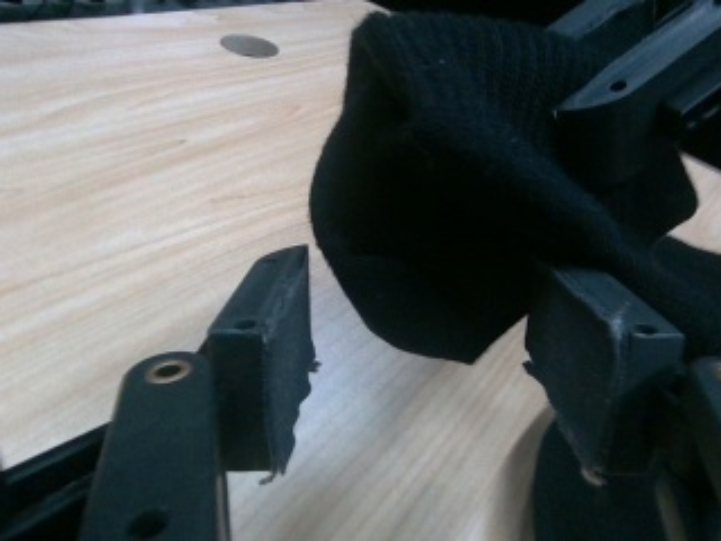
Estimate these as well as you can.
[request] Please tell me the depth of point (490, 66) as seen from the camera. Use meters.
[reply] It's roughly 0.104 meters from the lens.
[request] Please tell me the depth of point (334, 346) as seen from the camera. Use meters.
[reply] It's roughly 0.210 meters from the lens.
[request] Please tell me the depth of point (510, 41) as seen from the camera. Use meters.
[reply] It's roughly 0.102 meters from the lens.
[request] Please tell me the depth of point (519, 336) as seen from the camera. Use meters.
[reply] It's roughly 0.236 meters from the lens.
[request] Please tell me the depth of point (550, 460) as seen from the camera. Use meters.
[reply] It's roughly 0.185 meters from the lens.
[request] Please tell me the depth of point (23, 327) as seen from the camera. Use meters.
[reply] It's roughly 0.187 meters from the lens.
